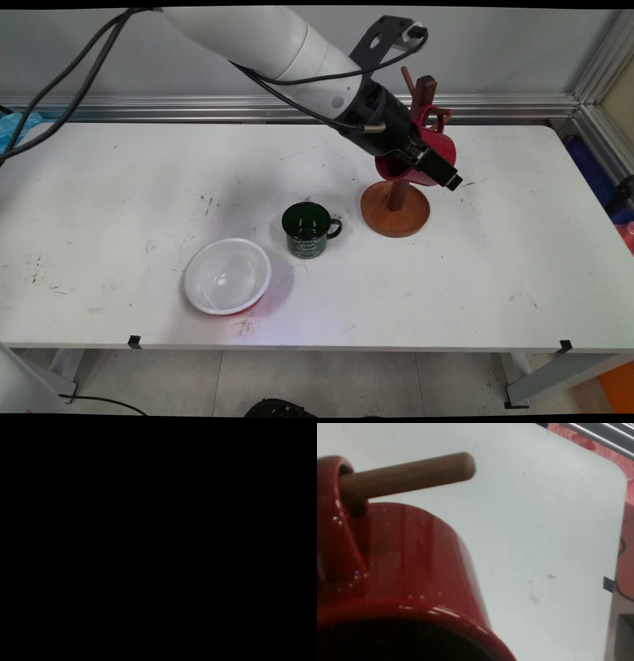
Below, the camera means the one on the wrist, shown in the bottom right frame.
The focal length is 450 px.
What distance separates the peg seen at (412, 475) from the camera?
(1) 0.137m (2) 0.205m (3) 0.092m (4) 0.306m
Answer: (1)
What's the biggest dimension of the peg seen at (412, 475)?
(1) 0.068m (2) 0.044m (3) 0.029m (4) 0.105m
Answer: (2)
